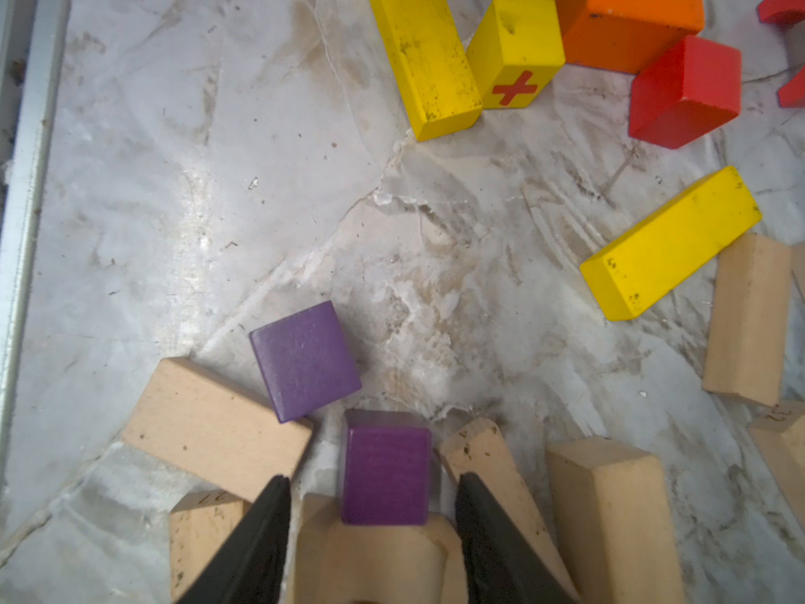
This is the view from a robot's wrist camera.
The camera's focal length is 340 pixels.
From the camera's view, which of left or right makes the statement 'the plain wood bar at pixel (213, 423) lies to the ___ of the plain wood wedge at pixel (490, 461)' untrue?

right

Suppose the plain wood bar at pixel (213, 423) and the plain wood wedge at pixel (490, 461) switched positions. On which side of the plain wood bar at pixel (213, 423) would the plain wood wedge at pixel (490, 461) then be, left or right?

left

